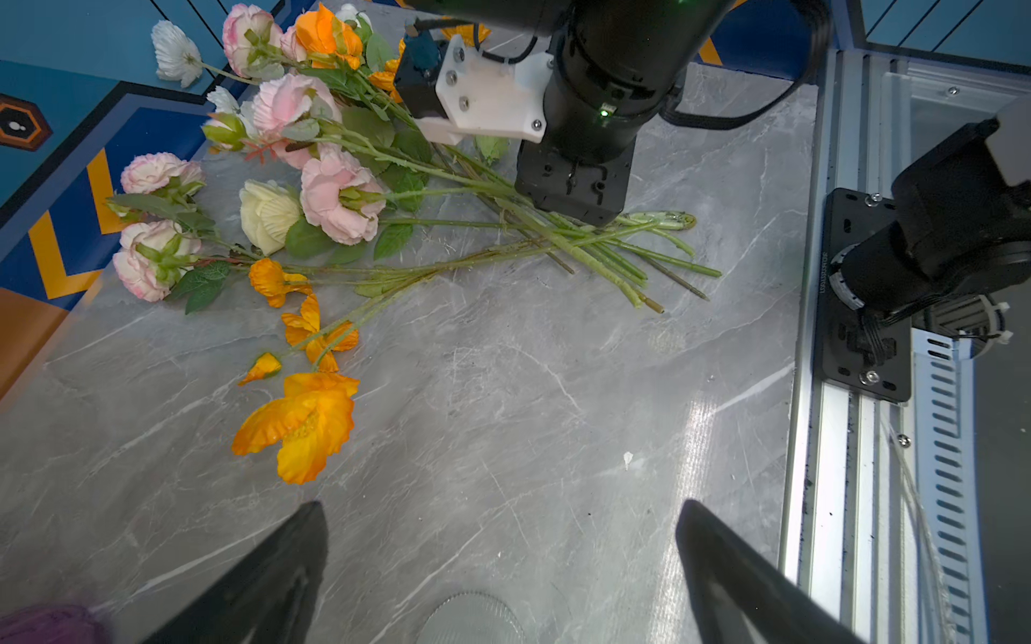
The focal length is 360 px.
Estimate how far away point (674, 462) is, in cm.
30.3
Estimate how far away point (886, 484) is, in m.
0.289
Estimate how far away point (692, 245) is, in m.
0.372
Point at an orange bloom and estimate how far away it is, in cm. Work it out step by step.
Position in the image: (306, 419)
Endpoints: (277, 400), (337, 452)
Apparent size = √((337 - 277)² + (452 - 400)²) = 79 px
Real size ≈ 4.3 cm
Depth = focal length × real size / apparent size = 360 × 4.3 / 79 = 19.6 cm
